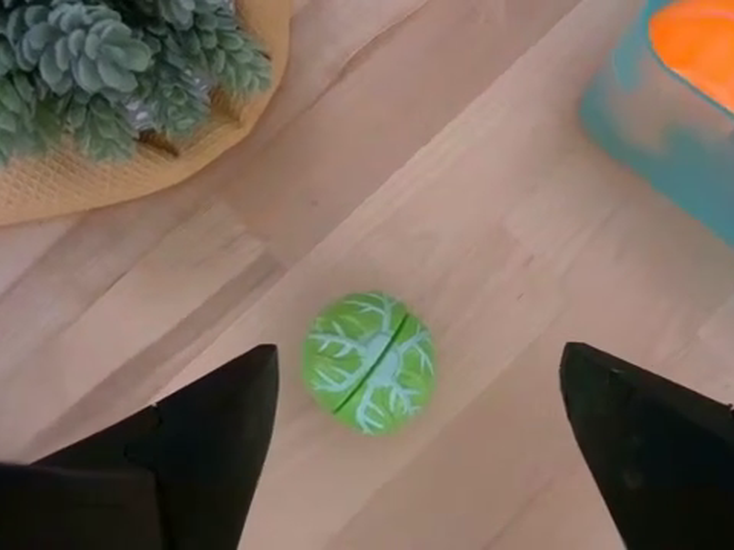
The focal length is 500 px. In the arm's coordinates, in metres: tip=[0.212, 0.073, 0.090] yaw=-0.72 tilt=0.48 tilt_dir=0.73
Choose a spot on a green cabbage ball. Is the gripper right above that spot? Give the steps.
Green cabbage ball: pixel (369, 362)
Where the gripper would land: (383, 358)
Gap right in the image ≈ -0.005 m
Gap up in the image ≈ -0.002 m
Image right, in the arm's axes = (cos(yaw), sin(yaw)) = (cos(-0.72), sin(-0.72)) = (0.752, -0.659)
Image up, in the arm's axes = (-sin(yaw), cos(yaw)) = (0.659, 0.752)
Move = gap right * image right + gap up * image up = -0.005 * (0.752, -0.659) + (-0.002) * (0.659, 0.752) = (-0.005, 0.002) m
Goal = tip + move = (0.212, 0.073) + (-0.005, 0.002) = (0.207, 0.075) m
Distance to move = sqrt((-0.005)^2 + 0.002^2) = 0.005 m
Lined up (within 0.02 m)? 0.005 < 0.02, so yes
